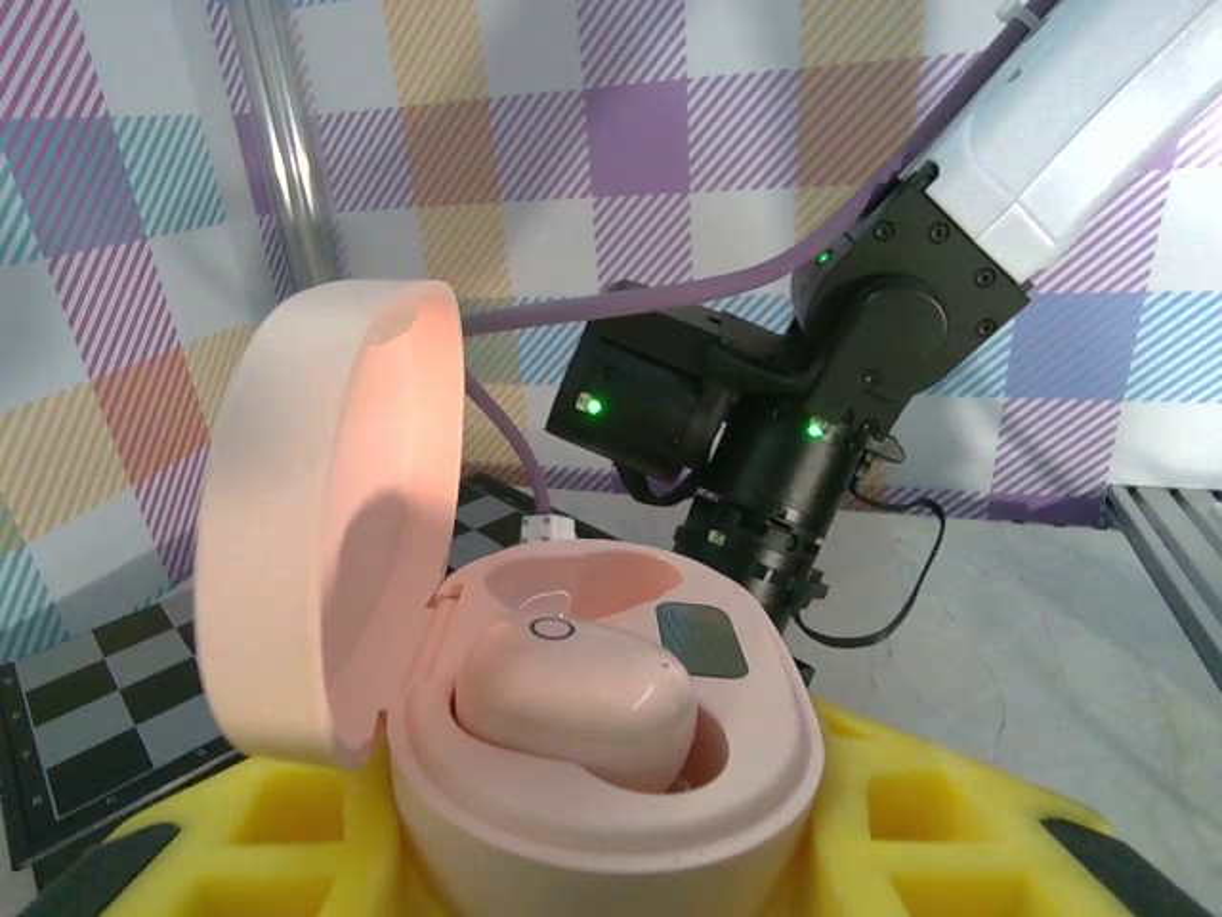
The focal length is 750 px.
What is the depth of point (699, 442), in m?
0.29
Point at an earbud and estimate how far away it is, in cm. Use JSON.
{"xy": [592, 696], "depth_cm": 6.2}
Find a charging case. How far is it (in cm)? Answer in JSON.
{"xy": [350, 591], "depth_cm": 7.9}
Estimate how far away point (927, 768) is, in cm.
6.8
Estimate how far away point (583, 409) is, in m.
0.29
